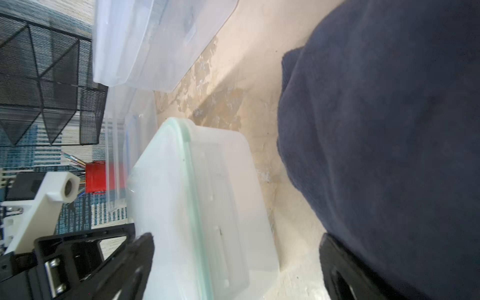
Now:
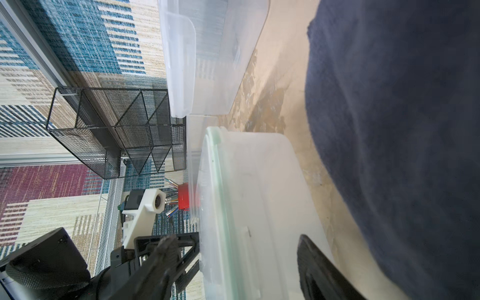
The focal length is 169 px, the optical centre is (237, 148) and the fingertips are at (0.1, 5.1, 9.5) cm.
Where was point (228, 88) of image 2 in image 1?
[174, 64]
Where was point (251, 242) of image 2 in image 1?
[222, 240]
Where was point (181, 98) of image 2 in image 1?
[115, 64]
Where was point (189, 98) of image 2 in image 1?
[127, 66]
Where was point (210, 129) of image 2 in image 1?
[177, 121]
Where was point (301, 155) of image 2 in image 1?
[254, 156]
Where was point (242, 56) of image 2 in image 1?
[198, 36]
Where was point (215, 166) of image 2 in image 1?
[185, 166]
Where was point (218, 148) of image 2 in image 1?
[189, 147]
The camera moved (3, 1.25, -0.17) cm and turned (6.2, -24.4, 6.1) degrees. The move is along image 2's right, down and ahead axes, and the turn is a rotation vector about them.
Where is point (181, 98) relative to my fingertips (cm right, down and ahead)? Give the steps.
Match in image 1: (115, 64)
Lens distortion: small
Corrected for the turn = (115, 64) rotated by (-6.2, 24.4, -6.1) degrees = (200, 105)
Shift in x = 200 - 181 = 19 px
Pixels from centre = 200 - 237 = -37 px
Depth = (focal length × move right - pixels from centre × move ahead) / shift = (169 × 3 - (-37) × (-0.17)) / 19 = (507 - 6.29) / 19 = 500.71 / 19 = 26.4 cm
Right of the camera ≈ -8.7 cm
Down from the camera ≈ -7.3 cm
From the fingertips = (right, down, depth) - fingertips = (-8.7, -7.3, 26.4) - (0.1, 5.1, 9.5) = (-8.8, -12.4, 16.9) cm
Between the fingers? no
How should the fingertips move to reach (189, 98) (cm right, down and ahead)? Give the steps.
Match in image 1: (127, 66)
Lens distortion: small
Corrected for the turn = (127, 66) rotated by (-6.2, 24.4, -6.1) degrees = (208, 105)
Shift in x = 208 - 189 = 19 px
Pixels from centre = 208 - 237 = -29 px
Depth = (focal length × move right - pixels from centre × move ahead) / shift = (169 × 3 - (-29) × (-0.17)) / 19 = (507 - 4.93) / 19 = 502.07 / 19 = 26.4 cm
Right of the camera ≈ -7.4 cm
Down from the camera ≈ -7.3 cm
From the fingertips = (right, down, depth) - fingertips = (-7.4, -7.3, 26.4) - (0.1, 5.1, 9.5) = (-7.5, -12.4, 16.9) cm
Between the fingers? no
